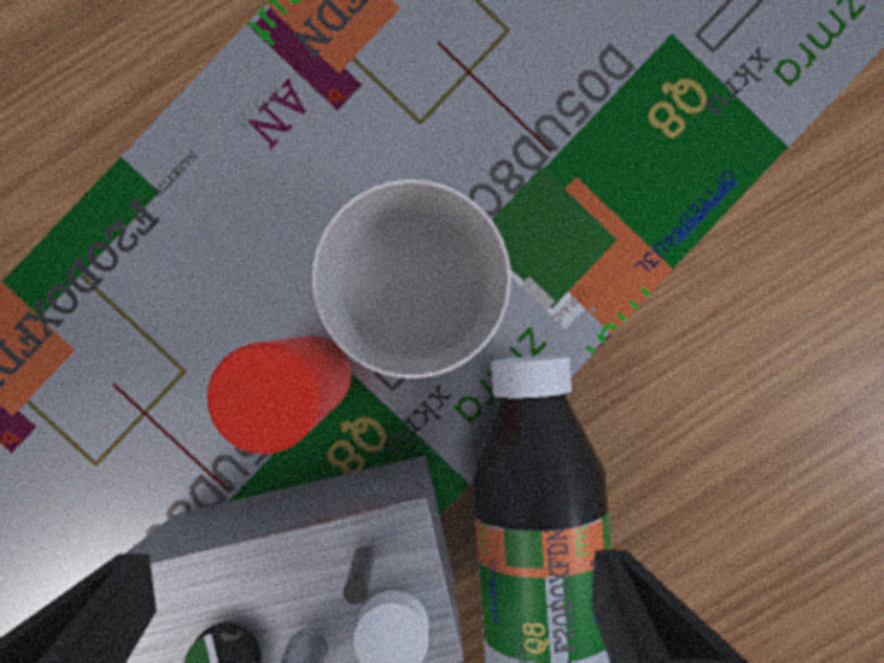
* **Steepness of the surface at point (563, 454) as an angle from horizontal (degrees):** 30 degrees
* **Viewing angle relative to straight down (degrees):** 2 degrees
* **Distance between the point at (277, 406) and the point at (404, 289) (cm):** 10 cm
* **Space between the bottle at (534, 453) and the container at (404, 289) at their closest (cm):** 1 cm
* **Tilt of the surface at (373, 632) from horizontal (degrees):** 0 degrees
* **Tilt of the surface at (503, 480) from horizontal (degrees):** 45 degrees
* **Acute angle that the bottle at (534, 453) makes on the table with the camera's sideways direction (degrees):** 86 degrees
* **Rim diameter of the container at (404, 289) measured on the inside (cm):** 7 cm
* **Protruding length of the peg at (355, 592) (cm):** 3 cm
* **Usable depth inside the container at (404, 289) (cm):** 5 cm
